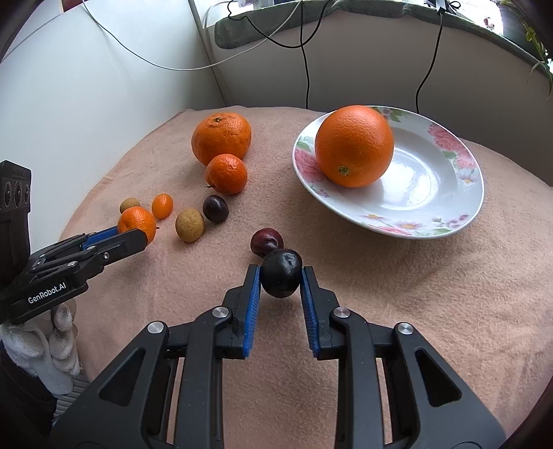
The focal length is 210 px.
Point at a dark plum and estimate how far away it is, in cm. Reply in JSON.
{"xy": [281, 265], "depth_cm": 10.9}
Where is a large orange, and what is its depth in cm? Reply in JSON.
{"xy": [354, 141], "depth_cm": 13.2}
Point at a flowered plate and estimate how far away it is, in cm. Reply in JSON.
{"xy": [429, 193], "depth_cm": 15.1}
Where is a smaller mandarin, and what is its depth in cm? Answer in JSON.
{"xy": [162, 204], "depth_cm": 20.2}
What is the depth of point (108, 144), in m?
0.294
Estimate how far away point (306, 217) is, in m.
0.170
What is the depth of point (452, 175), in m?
0.142
